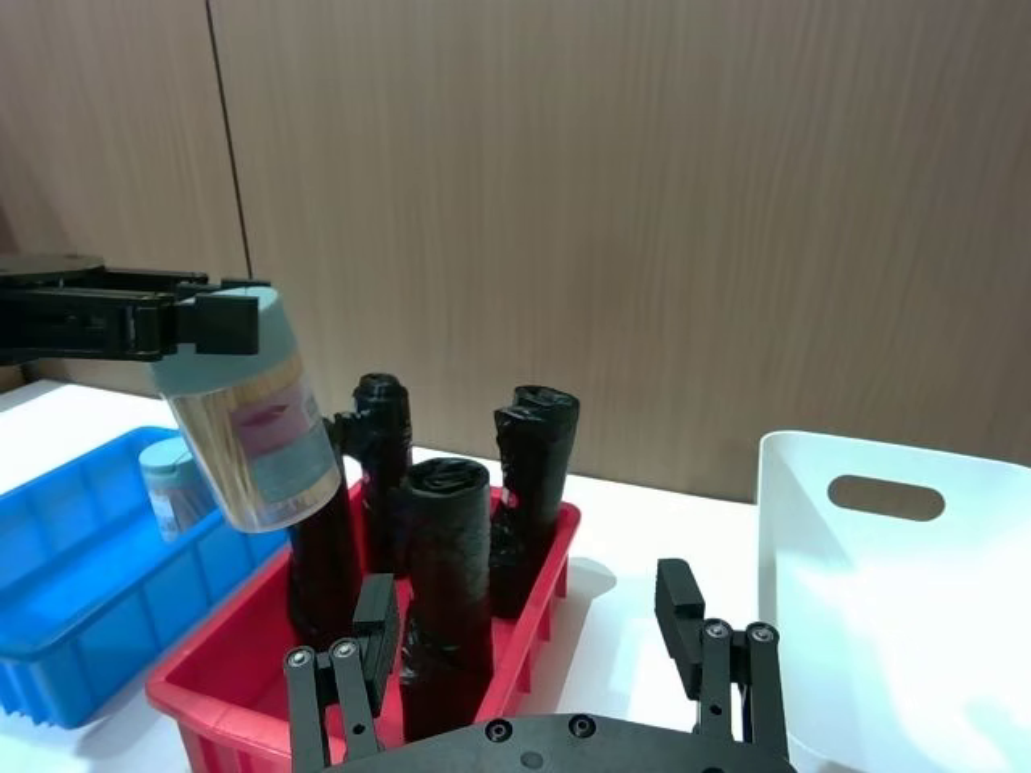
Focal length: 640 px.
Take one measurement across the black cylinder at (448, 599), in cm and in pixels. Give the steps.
Physical size ≈ 4.2 cm
Edge pixels: (413, 599), (488, 599)
Size in the image = 488 - 413 = 75 px
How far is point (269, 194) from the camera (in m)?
0.65
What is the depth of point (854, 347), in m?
0.53
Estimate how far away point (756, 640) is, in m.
0.13
